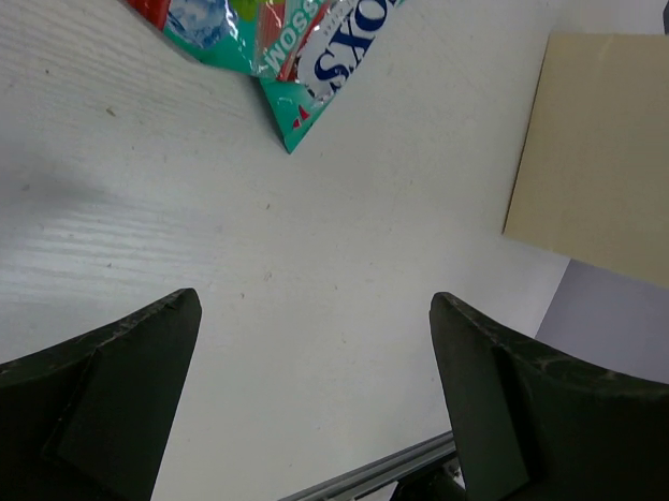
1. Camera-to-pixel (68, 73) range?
Estimated at 6.0 inches.
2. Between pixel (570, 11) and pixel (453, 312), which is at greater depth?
My answer is pixel (570, 11).
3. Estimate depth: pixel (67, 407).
Depth: 3.0 inches.
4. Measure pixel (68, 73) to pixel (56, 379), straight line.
Estimated: 5.1 inches.
